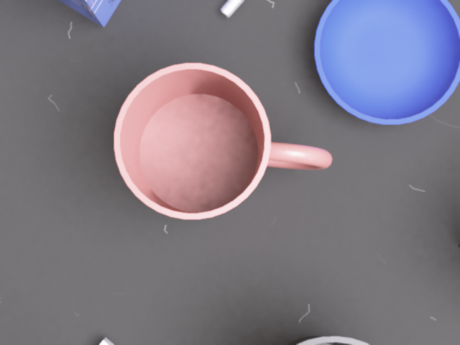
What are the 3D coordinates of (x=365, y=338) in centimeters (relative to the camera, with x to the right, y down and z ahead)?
(8.4, 10.3, 53.2)

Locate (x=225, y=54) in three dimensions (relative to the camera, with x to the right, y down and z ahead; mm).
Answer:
(-3, -74, 539)

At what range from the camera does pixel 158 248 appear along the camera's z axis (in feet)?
1.753

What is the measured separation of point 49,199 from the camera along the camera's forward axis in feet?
1.756

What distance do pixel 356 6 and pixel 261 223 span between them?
14.7 centimetres

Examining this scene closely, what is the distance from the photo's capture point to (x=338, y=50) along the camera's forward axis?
1.752 feet

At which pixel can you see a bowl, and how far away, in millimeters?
[389, 57], 536 millimeters

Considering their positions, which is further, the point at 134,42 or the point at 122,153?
the point at 134,42

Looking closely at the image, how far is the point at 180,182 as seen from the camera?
0.532 metres

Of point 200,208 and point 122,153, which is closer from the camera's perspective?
point 122,153

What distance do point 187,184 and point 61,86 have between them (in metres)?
0.101

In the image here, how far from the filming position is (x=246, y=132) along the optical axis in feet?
1.750

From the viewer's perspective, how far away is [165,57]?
539 mm

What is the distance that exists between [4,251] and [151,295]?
9.5cm

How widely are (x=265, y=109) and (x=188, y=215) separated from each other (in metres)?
0.127

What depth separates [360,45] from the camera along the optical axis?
0.536m

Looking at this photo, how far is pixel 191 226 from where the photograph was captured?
1.755 ft
